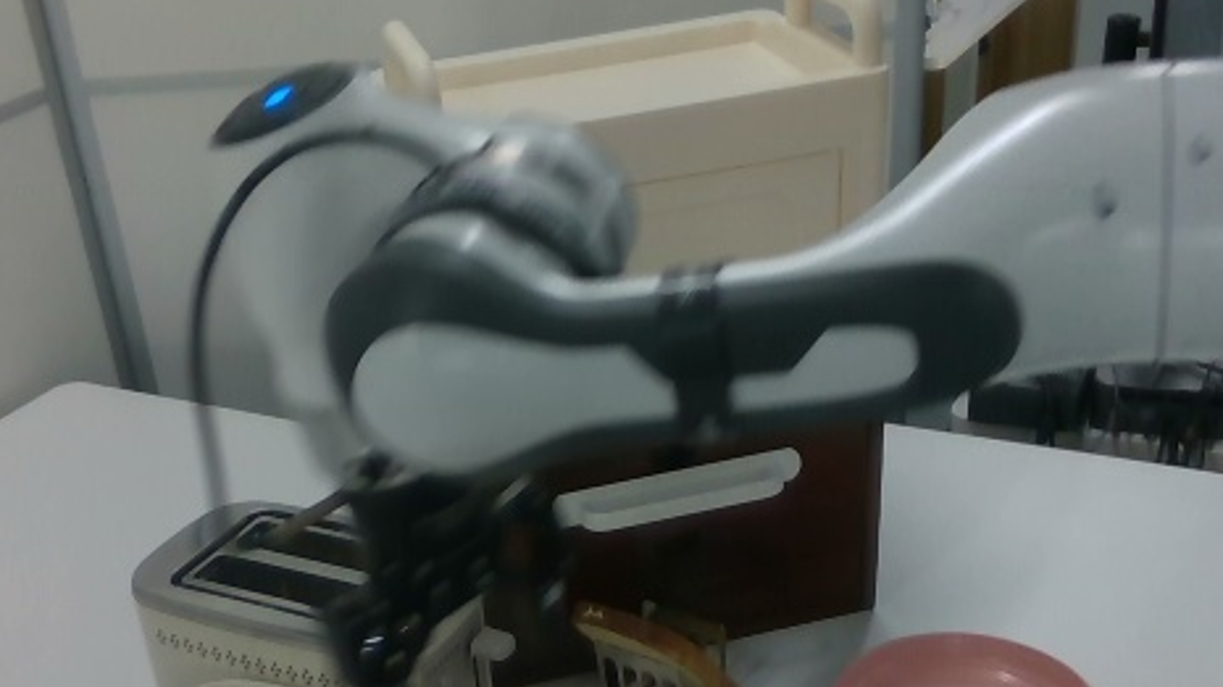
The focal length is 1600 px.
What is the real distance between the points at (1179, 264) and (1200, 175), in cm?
3.1
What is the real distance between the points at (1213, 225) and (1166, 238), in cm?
1.5
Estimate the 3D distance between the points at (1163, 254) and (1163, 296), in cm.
1.6
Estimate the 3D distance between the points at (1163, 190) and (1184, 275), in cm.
3.0
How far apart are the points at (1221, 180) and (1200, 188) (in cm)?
0.7
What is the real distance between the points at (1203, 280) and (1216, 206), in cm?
2.6
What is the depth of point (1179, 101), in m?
0.56
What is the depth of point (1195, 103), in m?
0.56
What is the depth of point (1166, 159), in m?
0.56
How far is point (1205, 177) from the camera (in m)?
0.55
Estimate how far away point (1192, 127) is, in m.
0.56
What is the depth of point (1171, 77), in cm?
57.2
